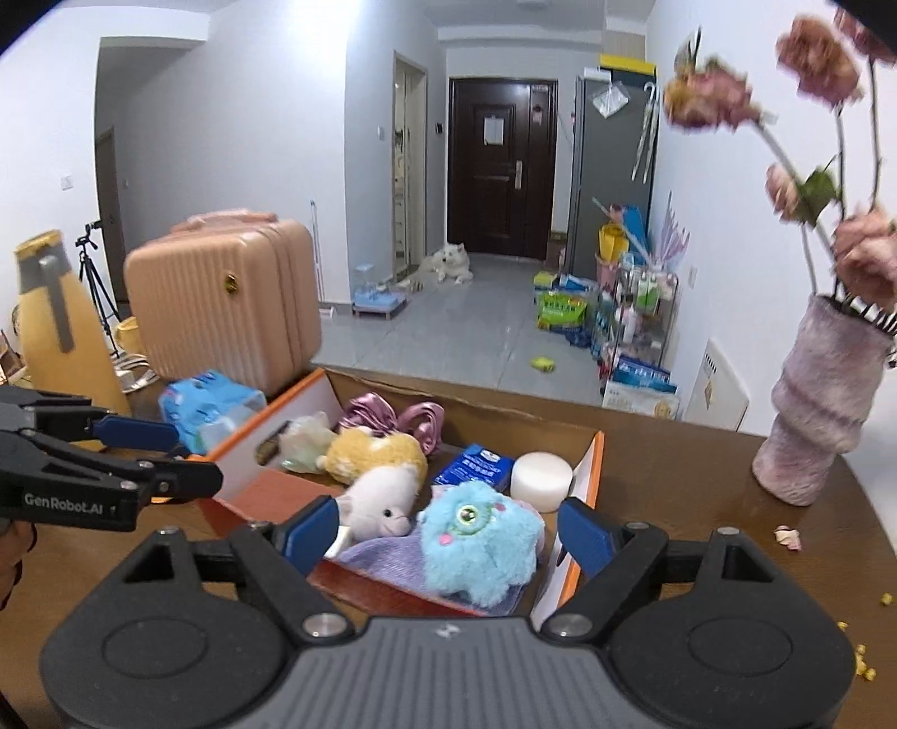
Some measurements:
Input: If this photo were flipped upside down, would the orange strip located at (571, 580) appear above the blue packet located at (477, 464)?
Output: Yes.
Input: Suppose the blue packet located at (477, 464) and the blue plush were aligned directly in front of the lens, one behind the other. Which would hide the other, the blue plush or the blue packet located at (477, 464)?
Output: The blue plush.
